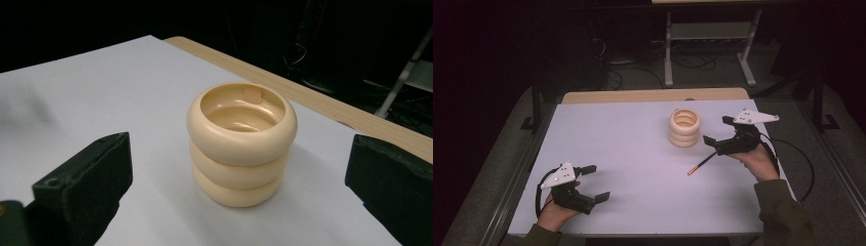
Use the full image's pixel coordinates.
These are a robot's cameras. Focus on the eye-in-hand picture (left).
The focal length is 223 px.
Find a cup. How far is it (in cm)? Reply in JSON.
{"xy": [241, 144], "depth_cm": 17.8}
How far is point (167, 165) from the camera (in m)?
0.275
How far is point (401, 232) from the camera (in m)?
0.069
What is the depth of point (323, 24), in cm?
143.1
